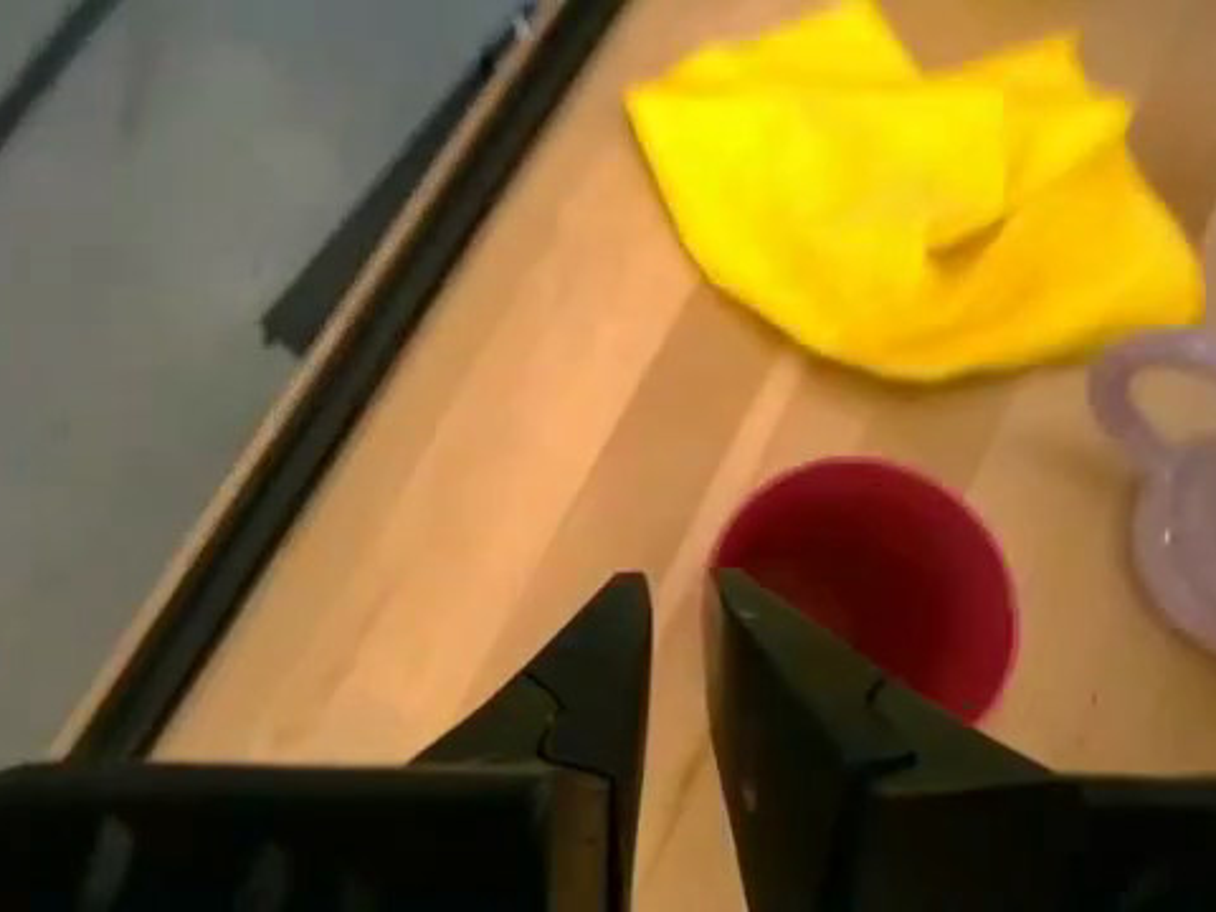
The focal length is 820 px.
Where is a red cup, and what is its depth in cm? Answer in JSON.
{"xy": [855, 540], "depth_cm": 23.9}
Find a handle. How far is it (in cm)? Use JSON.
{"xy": [1186, 350], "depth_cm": 25.8}
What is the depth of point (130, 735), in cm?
31.9
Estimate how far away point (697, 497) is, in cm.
34.2
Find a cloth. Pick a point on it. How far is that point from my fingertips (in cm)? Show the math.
Where the fingertips would meet: pixel (681, 607), depth ≈ 11.0 cm
Cloth: pixel (920, 214), depth ≈ 31.6 cm
Ahead = object depth - fingertip depth = 31.6 - 11.0 = 20.6 cm
Right of the fingertips ≈ 11.2 cm
Down from the fingertips ≈ -11.6 cm
Total distance = √(ahead² + right² + down²) = √(20.6² + 11.2² + (-11.6)²) = 26.2 cm
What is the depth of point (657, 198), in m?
0.38
